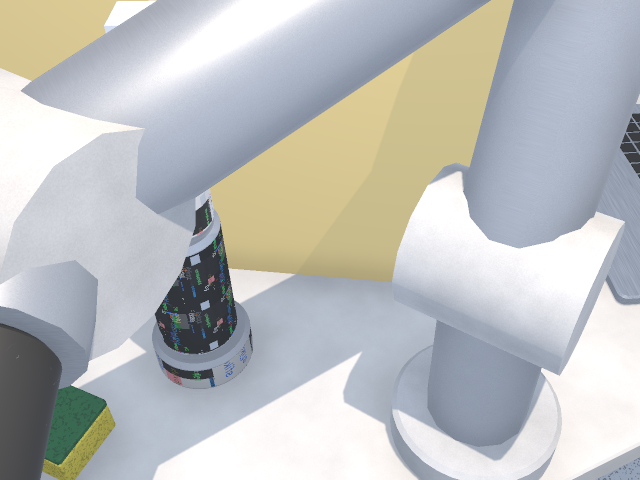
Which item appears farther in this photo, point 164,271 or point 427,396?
point 427,396

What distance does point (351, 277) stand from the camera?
689 mm

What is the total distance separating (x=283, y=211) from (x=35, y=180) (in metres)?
0.413

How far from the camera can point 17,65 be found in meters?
0.571

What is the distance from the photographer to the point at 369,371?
611mm

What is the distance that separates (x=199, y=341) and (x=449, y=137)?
0.259 meters

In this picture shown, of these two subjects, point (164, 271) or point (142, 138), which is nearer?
point (142, 138)

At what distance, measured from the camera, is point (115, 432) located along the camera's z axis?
576 mm

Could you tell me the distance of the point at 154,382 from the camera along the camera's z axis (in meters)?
0.610

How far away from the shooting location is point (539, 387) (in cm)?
55.3

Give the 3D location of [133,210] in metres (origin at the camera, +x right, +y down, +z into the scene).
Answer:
(-0.073, -0.012, 0.276)

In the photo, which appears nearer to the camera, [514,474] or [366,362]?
[514,474]

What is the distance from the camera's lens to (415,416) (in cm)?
53.8

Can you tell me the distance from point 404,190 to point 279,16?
1.152 feet

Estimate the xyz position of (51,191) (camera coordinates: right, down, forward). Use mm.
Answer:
(-91, -16, 237)

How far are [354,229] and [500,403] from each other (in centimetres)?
22.4

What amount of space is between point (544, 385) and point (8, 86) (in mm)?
445

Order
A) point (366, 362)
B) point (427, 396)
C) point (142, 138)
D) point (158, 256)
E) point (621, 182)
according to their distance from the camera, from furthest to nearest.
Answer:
point (621, 182) → point (366, 362) → point (427, 396) → point (158, 256) → point (142, 138)

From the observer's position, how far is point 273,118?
28.4 centimetres

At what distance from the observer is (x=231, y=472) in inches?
21.54

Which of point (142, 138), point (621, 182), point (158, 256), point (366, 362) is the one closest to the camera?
point (142, 138)

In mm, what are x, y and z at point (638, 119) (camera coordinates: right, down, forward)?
(384, -145, 847)

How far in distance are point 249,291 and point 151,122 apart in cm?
42.9
